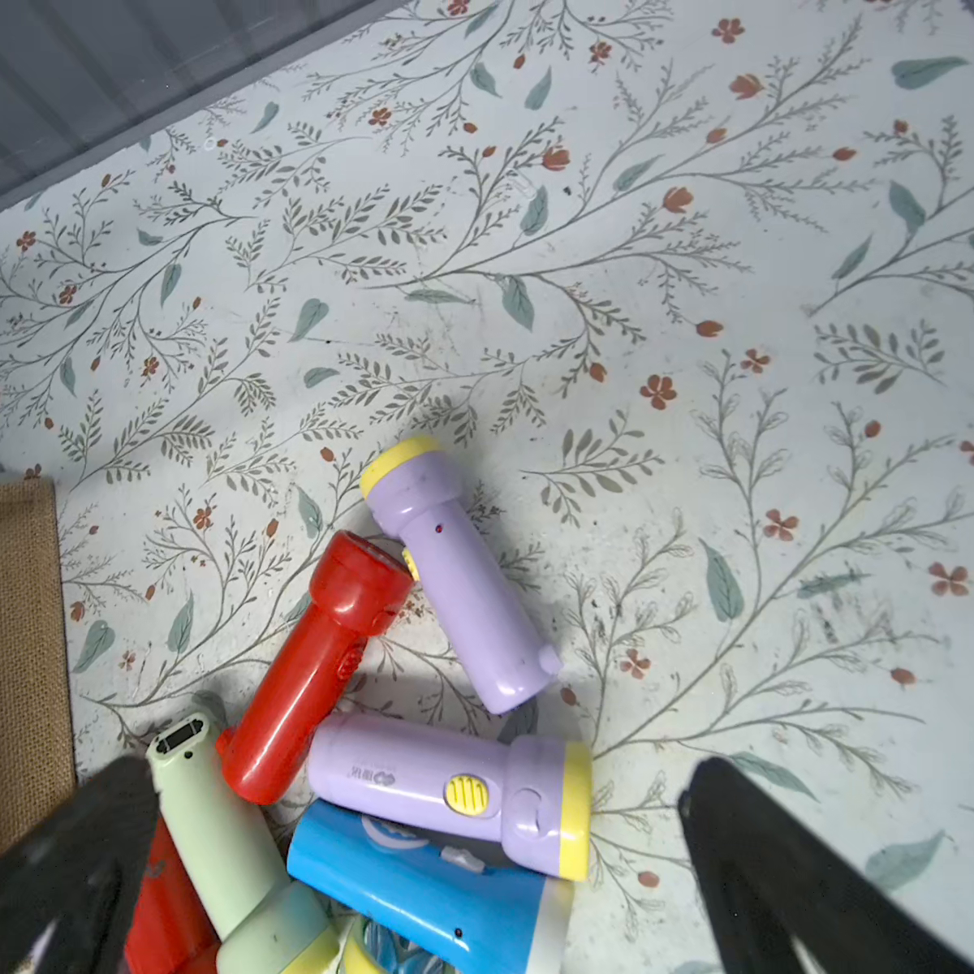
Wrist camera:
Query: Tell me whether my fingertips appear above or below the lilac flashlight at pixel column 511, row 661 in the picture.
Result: below
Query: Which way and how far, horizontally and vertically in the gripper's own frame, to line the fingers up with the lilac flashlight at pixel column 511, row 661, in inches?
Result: right by 1 inch / down by 3 inches
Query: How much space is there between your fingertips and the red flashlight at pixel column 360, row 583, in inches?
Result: approximately 6 inches
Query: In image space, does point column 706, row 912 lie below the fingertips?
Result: yes
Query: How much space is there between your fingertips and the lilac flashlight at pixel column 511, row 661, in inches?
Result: approximately 6 inches
